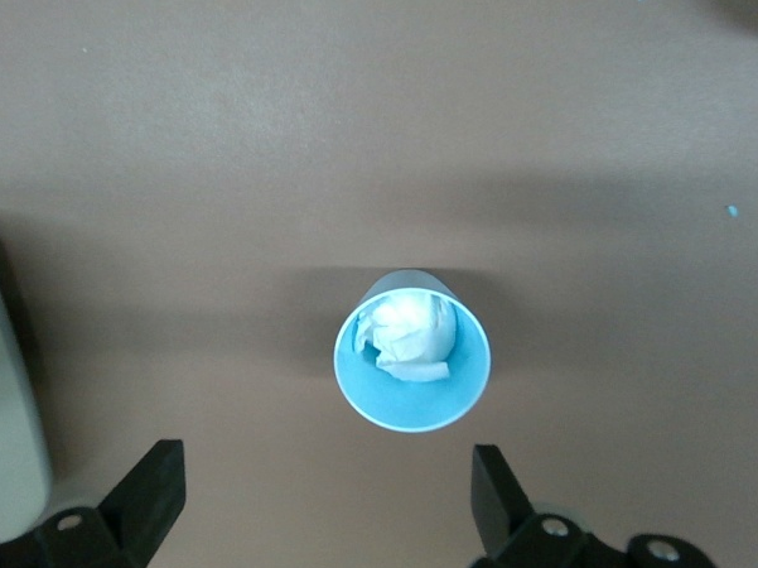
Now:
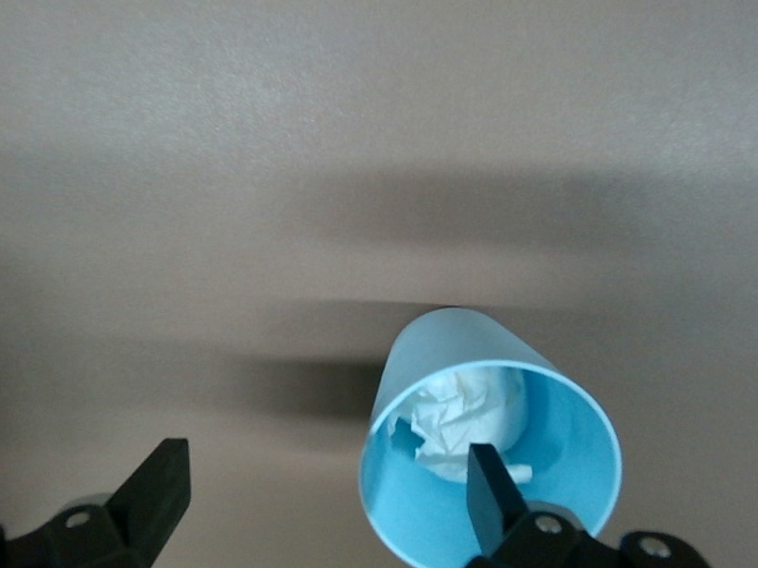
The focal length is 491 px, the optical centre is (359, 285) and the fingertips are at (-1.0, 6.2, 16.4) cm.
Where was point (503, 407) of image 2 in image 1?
[433, 329]
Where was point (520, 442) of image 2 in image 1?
[450, 354]
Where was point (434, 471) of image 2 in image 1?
[388, 370]
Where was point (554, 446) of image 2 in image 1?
[466, 354]
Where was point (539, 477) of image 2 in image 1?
[458, 376]
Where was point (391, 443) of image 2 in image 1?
[361, 356]
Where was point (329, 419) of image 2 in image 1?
[323, 354]
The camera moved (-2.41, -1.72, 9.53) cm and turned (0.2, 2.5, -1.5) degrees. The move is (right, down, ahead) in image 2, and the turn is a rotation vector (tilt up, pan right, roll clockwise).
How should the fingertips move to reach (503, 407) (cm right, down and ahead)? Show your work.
In image 1: (433, 329)
Lens distortion: small
Corrected for the turn = (433, 329) rotated by (-0.2, -2.5, 1.5) degrees = (410, 332)
Shift in x = 410 − 503 = -93 px
Pixels from centre = 410 − 359 = 51 px
Depth = (focal length × move right − pixels from centre × move ahead) ÷ shift = (491 × (-2.41) − 51 × 9.53) ÷ (-93) = (-1183.31 − 486.03) ÷ (-93) = -1669.34 ÷ (-93) = 17.9 cm
Right of the camera = (x − centre x) × depth ÷ focal length = (503 − 359) × 17.9 ÷ 491 = 5.2 cm
Down from the camera = (y − centre y) × depth ÷ focal length = (407 − 285) × 17.9 ÷ 491 = 4.4 cm
Offset = (right, down, depth) − fingertips = (5.2, 4.4, 17.9) − (-1.0, 6.2, 16.4) = (6.2, -1.8, 1.5) cm
Is that point where the fingertips would close? no
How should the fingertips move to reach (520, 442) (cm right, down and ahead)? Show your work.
In image 1: (450, 354)
Lens distortion: small
Corrected for the turn = (450, 354) rotated by (-0.2, -2.5, 1.5) degrees = (426, 357)
Shift in x = 426 − 520 = -94 px
Pixels from centre = 426 − 359 = 67 px
Depth = (focal length × move right − pixels from centre × move ahead) ÷ shift = (491 × (-2.41) − 67 × 9.53) ÷ (-94) = (-1183.31 − 638.51) ÷ (-94) = -1821.82 ÷ (-94) = 19.4 cm
Right of the camera = (x − centre x) × depth ÷ focal length = (520 − 359) × 19.4 ÷ 491 = 6.4 cm
Down from the camera = (y − centre y) × depth ÷ focal length = (442 − 285) × 19.4 ÷ 491 = 6.2 cm
Offset = (right, down, depth) − fingertips = (6.4, 6.2, 19.4) − (-1.0, 6.2, 16.4) = (7.4, 0.0, 3.0) cm
Is that point where the fingertips would close? no
